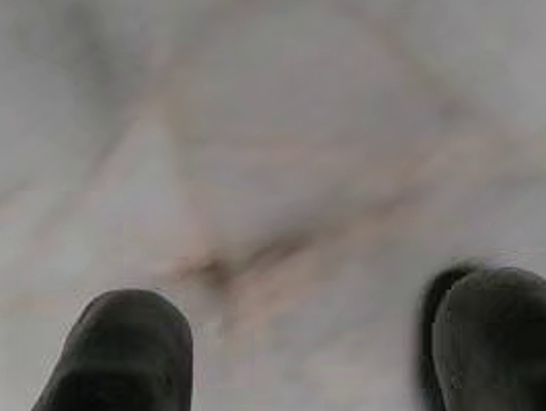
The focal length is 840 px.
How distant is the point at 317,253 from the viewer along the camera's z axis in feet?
2.057

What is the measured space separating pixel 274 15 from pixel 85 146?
0.172 meters

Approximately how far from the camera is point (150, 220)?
634mm

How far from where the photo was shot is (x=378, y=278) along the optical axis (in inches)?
24.57

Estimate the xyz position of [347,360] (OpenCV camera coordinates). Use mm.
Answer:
(56, 117, 623)

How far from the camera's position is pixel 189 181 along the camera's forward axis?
2.077 feet

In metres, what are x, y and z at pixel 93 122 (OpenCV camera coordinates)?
(-0.136, -0.062, 0.638)

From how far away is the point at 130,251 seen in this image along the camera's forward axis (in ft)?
2.079

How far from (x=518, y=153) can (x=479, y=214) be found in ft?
0.174

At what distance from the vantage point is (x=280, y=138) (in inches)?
24.84

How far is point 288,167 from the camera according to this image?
630 mm

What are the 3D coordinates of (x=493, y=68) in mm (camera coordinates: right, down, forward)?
(162, -99, 627)

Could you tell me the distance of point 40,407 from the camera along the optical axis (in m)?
0.071

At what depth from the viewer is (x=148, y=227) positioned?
0.634 meters

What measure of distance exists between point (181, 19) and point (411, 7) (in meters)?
0.170

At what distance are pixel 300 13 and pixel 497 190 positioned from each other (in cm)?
19.6

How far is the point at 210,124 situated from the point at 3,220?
0.176m

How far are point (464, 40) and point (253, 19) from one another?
156 mm
